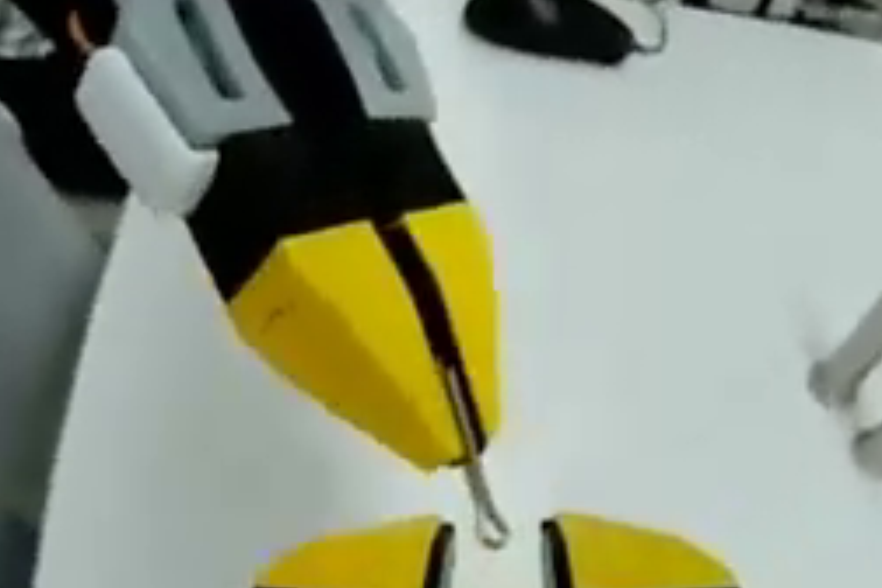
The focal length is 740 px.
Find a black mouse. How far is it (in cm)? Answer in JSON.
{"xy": [544, 19], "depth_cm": 45.2}
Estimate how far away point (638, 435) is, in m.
0.270
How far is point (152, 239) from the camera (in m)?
0.301
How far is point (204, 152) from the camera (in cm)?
12.0
